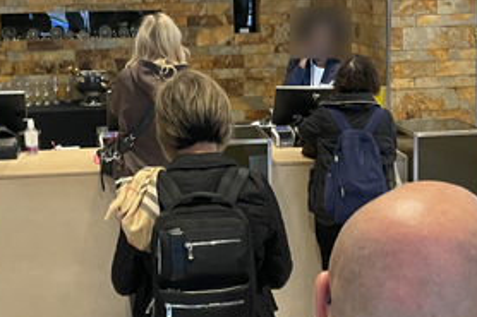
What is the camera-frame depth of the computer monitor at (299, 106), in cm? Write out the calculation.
Edges: (274, 92), (332, 92)
Physical size across the line of sight ≈ 34.2 cm
Size in pixels = 332 - 274 = 58 px
Focal length ≈ 840 px
Depth = focal length · physical size / size in pixels = 840 · 34.2 / 58 = 495.3 cm
